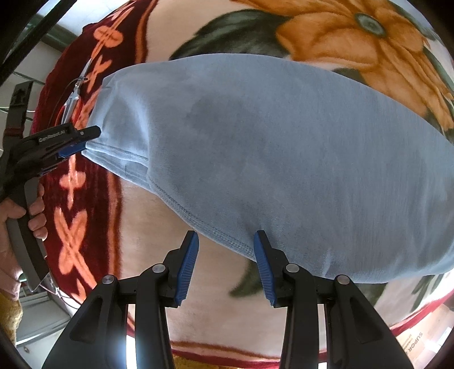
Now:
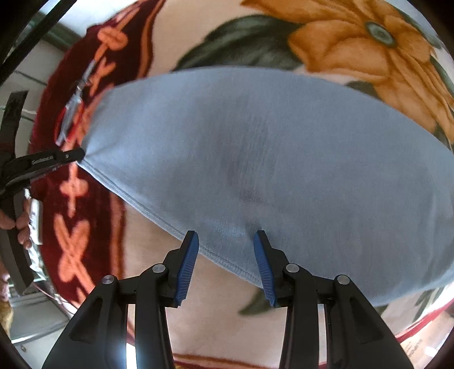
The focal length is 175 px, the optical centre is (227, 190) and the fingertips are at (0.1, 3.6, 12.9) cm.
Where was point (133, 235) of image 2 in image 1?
[129, 220]
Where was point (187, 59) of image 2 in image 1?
[180, 54]
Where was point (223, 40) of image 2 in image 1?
[214, 34]
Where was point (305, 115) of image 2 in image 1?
[297, 98]
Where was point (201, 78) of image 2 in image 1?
[197, 62]
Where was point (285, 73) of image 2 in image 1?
[276, 58]
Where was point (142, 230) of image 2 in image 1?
[138, 214]
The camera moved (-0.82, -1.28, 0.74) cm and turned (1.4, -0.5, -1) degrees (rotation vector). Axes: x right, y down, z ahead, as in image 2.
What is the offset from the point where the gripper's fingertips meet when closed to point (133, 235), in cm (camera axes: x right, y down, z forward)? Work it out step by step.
Same point in image 1: (129, 220)
Lens distortion: too large to triangulate
Estimated depth ~ 16.8 cm
Right of the camera ~ -10.3 cm
Down from the camera ~ 4.9 cm
Offset = (right, down, depth) - fingertips = (-10.3, 4.9, 16.8) - (0.1, 3.6, 12.9) = (-10.4, 1.3, 3.9) cm
Would closing now pinch that exact spot? no
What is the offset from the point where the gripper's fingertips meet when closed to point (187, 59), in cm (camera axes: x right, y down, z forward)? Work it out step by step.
Same point in image 1: (180, 54)
Lens distortion: too large to triangulate
Estimated depth ~ 18.6 cm
Right of the camera ~ -5.4 cm
Down from the camera ~ -18.0 cm
Offset = (right, down, depth) - fingertips = (-5.4, -18.0, 18.6) - (0.1, 3.6, 12.9) = (-5.5, -21.6, 5.7) cm
Would closing now pinch that exact spot? no
